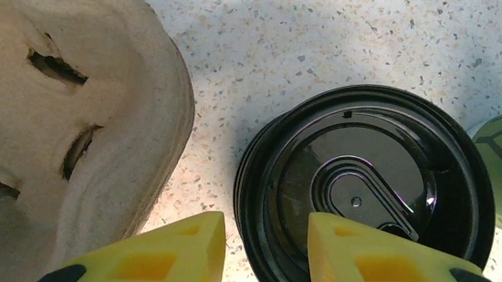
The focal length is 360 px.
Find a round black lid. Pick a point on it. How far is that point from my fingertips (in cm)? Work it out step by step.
Where the fingertips would meet: pixel (266, 229), depth: about 9.3 cm
Round black lid: pixel (370, 154), depth: about 14.6 cm
Forward = object depth - fingertip depth = 14.6 - 9.3 = 5.3 cm
Right of the fingertips: about 4.3 cm
Down from the fingertips: about -1.1 cm
Total distance = sqrt(forward^2 + right^2 + down^2) = sqrt(5.3^2 + 4.3^2 + (-1.1)^2) = 6.9 cm
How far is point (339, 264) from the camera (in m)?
0.06
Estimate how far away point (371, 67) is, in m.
0.21
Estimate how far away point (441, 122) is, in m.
0.13
